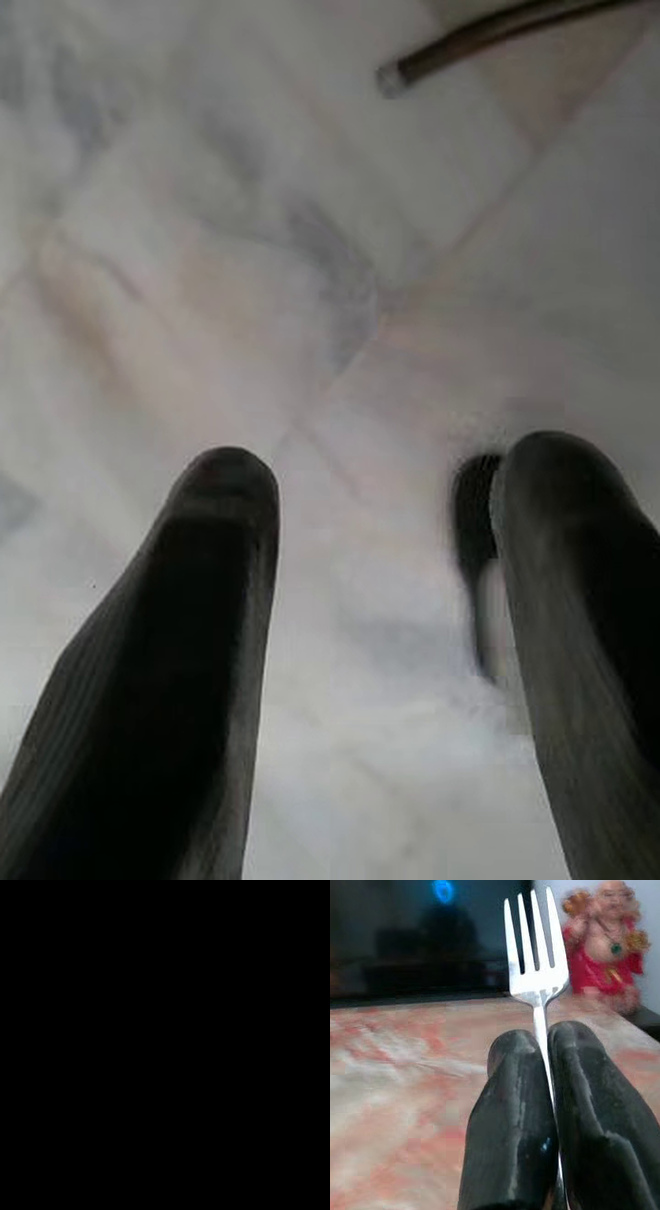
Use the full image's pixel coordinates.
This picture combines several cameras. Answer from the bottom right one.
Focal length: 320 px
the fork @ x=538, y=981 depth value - 120 millimetres
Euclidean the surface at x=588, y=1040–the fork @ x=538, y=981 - 43 millimetres
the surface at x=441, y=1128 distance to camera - 353 millimetres
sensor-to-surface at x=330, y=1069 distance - 506 millimetres
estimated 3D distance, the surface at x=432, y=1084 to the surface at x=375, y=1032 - 284 millimetres
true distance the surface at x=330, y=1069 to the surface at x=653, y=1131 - 531 millimetres
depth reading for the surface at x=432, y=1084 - 444 millimetres
